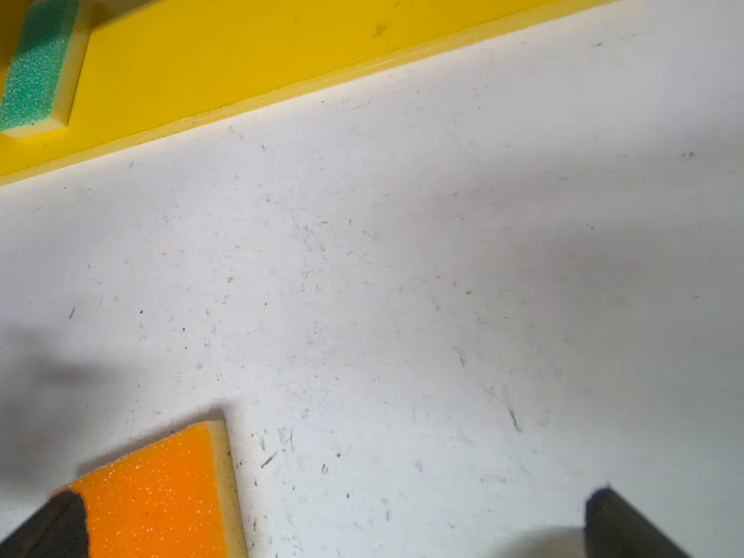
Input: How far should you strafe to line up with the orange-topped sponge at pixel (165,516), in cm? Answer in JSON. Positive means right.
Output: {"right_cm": -8.3}
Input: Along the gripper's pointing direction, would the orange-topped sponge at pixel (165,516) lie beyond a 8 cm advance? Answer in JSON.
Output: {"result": true}
